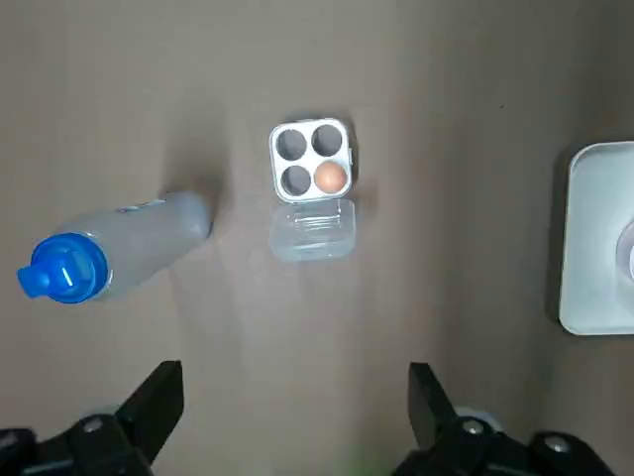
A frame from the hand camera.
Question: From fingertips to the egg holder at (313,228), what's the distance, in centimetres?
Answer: Close to 37.1 cm.

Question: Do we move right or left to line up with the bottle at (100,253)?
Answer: left

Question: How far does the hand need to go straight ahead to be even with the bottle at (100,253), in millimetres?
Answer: The bottle at (100,253) is 185 mm ahead.

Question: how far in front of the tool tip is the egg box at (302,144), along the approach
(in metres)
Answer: The egg box at (302,144) is 0.379 m ahead.

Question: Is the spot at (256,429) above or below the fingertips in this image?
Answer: In the image, the spot at (256,429) is below the fingertips.

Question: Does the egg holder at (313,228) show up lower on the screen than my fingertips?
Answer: No.

